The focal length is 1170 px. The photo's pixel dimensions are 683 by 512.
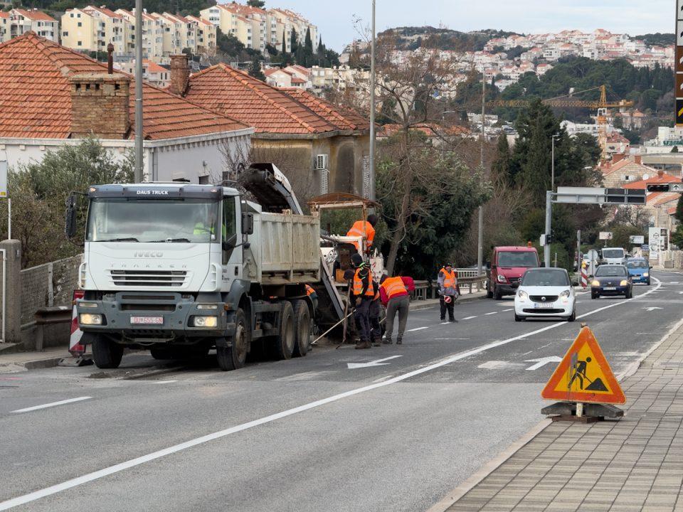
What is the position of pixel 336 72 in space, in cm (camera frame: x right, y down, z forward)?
(-21, -831, 5325)

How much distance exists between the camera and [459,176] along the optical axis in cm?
5219

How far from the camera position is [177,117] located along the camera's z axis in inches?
1415

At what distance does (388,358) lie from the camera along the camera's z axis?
20.9 meters

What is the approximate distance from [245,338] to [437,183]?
32734 millimetres

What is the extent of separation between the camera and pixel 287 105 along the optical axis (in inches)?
1903

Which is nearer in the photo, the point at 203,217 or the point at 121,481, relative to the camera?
the point at 121,481

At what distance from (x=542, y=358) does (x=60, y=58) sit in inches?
840

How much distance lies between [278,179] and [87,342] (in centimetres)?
650

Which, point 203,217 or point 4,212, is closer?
point 203,217

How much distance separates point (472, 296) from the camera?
54.2 m

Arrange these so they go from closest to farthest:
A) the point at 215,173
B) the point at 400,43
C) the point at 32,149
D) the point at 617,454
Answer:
1. the point at 617,454
2. the point at 32,149
3. the point at 215,173
4. the point at 400,43

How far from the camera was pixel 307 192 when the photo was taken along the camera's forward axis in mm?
43781

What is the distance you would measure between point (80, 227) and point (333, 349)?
6.31 metres

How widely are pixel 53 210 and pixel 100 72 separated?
1098 centimetres

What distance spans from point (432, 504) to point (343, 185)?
43.1 m

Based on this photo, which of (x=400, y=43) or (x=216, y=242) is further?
(x=400, y=43)

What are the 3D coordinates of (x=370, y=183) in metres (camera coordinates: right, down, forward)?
(0.99, -2.52, 40.50)

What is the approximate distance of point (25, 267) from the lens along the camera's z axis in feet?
74.4

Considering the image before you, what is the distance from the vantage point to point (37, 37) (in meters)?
37.6

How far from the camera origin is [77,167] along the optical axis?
27.5 metres

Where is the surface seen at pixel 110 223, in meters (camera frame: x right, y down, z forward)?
(-3.52, -0.49, 17.89)

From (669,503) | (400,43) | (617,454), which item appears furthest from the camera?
(400,43)
